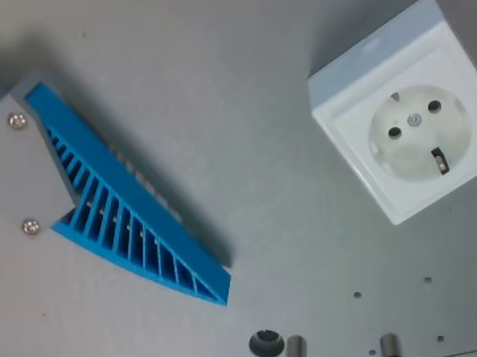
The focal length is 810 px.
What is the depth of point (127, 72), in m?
0.346
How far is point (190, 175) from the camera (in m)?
0.368
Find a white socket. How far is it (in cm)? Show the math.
Pixel: (406, 106)
Edges: (364, 41), (455, 187)
Apparent span = sqrt((455 - 364)^2 + (187 - 41)^2) = 172 px
Actual span: about 7.0 cm
Distance from the camera = focal length * actual span / apparent span = 810 * 7.0 / 172 = 33.0 cm
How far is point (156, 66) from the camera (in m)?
0.345
